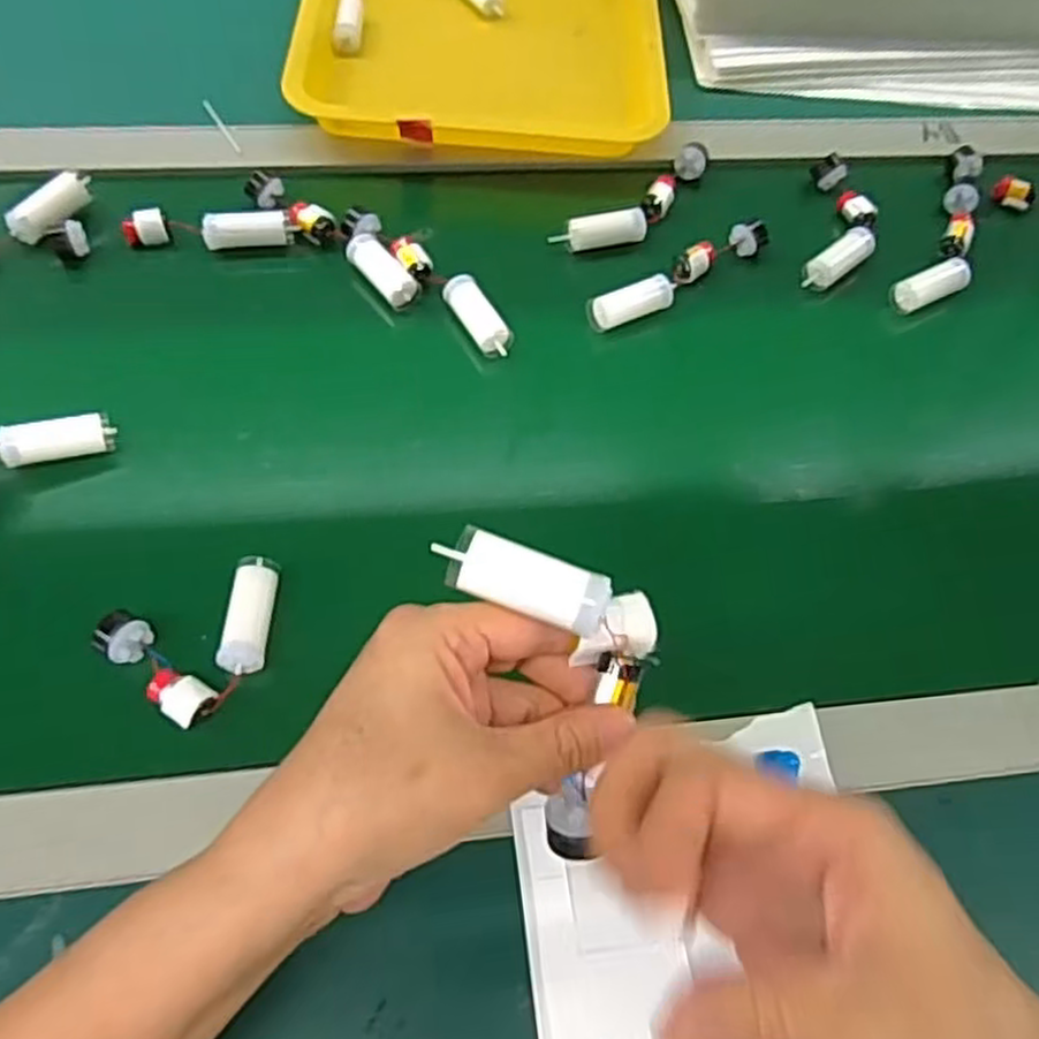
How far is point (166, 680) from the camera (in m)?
0.407
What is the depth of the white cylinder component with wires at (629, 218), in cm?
59.4
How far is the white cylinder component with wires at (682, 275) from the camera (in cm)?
56.4
